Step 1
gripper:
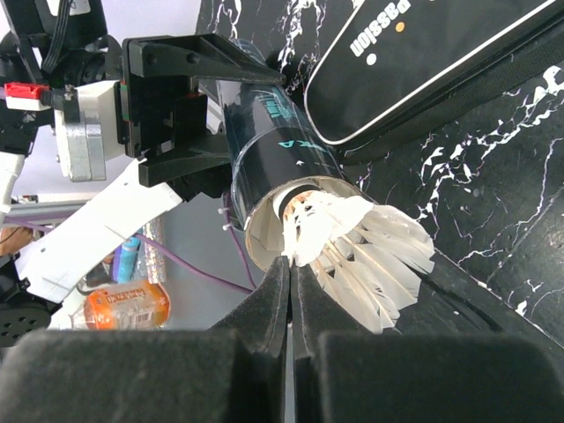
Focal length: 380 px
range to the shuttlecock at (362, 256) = 171 mm
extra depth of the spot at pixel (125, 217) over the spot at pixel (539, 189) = 167 mm
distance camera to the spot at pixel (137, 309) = 774 mm
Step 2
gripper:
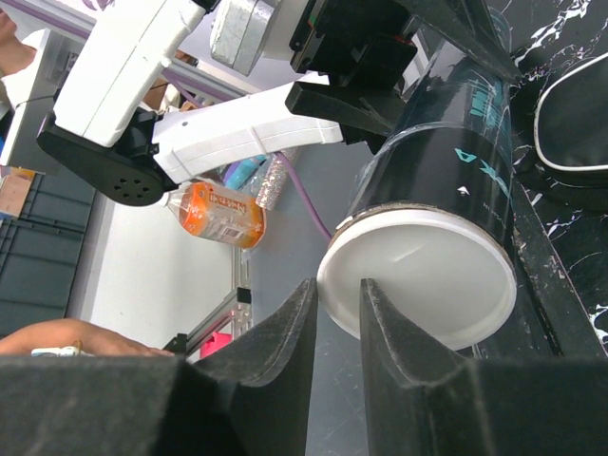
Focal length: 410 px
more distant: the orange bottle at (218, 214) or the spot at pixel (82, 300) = The spot at pixel (82, 300)
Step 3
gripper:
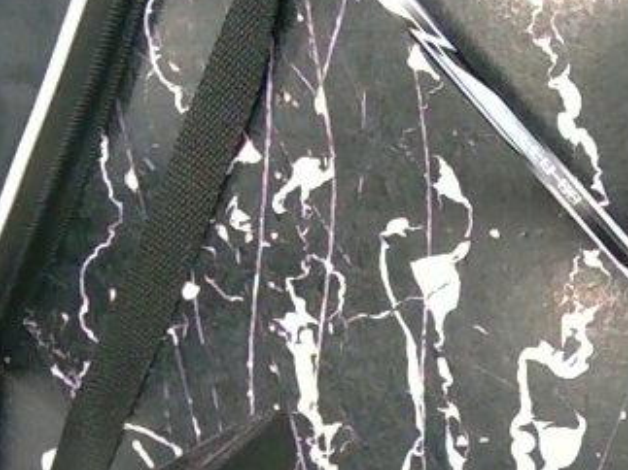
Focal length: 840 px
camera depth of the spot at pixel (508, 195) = 230 mm
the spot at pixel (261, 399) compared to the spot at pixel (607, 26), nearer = The spot at pixel (607, 26)
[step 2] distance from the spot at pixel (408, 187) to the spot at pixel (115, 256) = 2448 mm
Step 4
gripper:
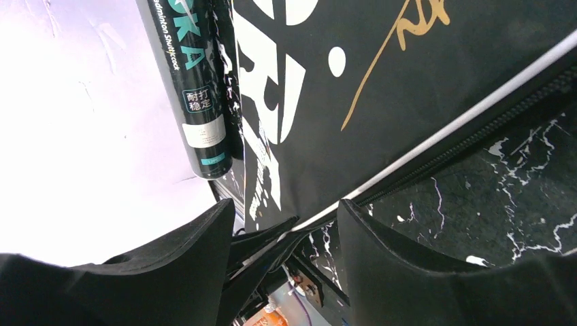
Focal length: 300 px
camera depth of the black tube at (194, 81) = 334 mm
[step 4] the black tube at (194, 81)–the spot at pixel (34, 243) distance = 504 mm
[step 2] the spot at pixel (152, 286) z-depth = 2343 mm
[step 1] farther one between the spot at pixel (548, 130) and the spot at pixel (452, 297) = The spot at pixel (452, 297)
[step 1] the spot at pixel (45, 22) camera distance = 299 mm
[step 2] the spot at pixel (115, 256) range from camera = 2336 mm
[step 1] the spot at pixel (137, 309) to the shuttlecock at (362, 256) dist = 708 mm
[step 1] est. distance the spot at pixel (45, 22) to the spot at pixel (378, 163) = 317 mm
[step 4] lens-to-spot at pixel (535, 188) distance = 135 mm
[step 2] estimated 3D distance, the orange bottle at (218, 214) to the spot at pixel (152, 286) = 1753 mm
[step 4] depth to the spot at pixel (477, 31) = 110 mm
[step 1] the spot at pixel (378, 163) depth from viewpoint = 400 mm
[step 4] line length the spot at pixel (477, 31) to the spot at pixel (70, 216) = 705 mm
